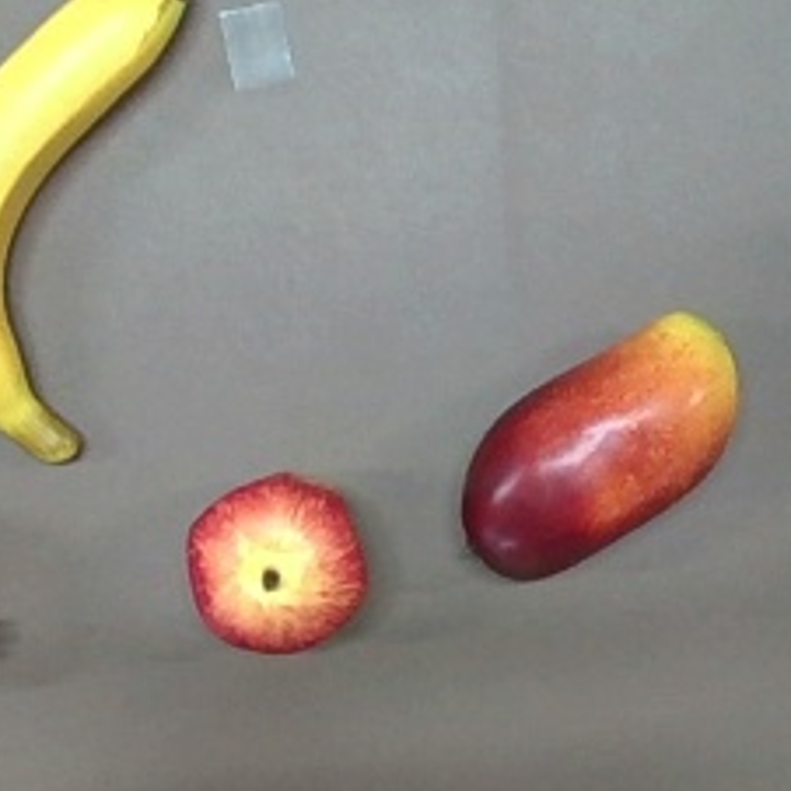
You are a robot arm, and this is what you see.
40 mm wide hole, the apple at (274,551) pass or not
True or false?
false
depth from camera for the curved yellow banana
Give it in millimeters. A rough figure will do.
495 mm
